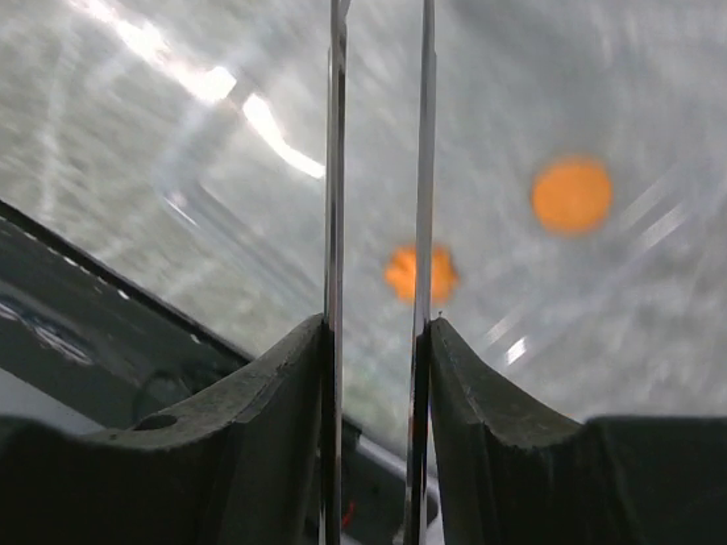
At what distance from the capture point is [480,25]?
0.874 ft

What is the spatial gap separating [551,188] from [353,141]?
0.12 m

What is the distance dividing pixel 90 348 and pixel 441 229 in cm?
26.7

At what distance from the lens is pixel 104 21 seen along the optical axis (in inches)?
11.85

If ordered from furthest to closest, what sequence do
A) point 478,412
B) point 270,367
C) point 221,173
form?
point 221,173, point 270,367, point 478,412

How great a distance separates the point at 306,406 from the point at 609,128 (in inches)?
9.46

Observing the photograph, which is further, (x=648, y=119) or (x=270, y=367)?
(x=648, y=119)

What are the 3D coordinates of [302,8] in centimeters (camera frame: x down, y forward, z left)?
(-14.3, 27.9, 3.3)

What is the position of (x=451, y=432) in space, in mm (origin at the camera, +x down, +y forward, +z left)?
(27, 87, -15)

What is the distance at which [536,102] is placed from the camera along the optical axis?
27.5cm

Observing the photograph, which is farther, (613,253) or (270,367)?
(613,253)

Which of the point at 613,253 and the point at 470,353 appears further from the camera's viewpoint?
the point at 613,253

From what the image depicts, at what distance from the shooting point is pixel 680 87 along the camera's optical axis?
0.26 metres

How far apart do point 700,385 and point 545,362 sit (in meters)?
0.10

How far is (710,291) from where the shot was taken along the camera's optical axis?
0.29m

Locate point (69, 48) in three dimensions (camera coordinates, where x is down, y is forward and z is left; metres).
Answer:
(-0.132, 0.310, 0.173)

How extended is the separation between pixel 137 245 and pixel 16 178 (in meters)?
0.09

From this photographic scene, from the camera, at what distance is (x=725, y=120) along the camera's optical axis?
10.28 inches

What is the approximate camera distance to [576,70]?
0.871 ft

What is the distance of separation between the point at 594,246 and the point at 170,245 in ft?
0.88

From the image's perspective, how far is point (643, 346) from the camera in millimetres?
314

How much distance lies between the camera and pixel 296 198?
31.9 centimetres

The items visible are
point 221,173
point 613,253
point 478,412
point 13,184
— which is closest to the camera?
point 478,412
